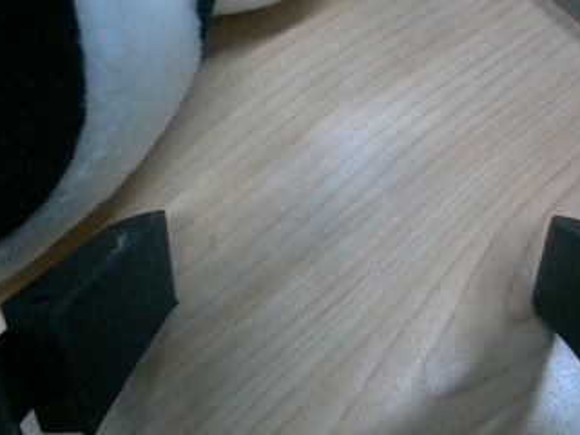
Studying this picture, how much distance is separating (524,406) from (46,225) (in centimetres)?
10.3

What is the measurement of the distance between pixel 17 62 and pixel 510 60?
13.6 centimetres

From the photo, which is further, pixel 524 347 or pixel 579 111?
pixel 579 111

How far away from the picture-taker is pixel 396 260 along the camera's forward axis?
0.328ft

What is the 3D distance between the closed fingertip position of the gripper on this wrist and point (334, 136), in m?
0.032

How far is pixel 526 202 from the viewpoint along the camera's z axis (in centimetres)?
10.5

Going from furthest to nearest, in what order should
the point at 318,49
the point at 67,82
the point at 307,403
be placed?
the point at 318,49 → the point at 307,403 → the point at 67,82

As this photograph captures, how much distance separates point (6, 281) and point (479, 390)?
0.364ft

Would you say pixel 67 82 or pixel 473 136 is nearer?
pixel 67 82

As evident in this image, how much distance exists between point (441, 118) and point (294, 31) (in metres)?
0.060

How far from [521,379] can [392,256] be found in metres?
0.040

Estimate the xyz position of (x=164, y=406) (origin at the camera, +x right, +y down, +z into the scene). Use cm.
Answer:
(-2.8, 4.2, 8.9)

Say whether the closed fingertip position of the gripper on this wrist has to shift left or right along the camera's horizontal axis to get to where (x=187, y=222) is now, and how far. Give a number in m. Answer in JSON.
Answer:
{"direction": "left", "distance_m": 0.045}

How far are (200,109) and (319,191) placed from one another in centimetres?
4.7

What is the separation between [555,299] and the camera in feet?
0.256

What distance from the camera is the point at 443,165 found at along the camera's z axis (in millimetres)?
111

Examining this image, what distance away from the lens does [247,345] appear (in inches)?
3.67

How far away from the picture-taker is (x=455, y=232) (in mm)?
102

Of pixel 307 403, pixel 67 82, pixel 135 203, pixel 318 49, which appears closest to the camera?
pixel 67 82

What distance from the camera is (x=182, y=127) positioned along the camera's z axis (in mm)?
121

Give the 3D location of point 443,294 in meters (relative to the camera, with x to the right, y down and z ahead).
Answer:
(0.038, 0.019, 0.095)

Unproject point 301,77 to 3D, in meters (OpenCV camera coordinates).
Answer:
(0.004, -0.046, 0.128)

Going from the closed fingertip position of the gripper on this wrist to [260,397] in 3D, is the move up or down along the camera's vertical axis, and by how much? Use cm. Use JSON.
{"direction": "down", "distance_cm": 3.3}

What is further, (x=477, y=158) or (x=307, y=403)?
(x=477, y=158)

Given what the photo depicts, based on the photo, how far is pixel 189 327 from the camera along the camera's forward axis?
0.314ft

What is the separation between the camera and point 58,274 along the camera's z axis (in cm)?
6.5

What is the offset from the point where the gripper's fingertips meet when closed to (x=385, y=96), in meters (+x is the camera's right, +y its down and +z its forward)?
(0.013, -0.046, 0.010)
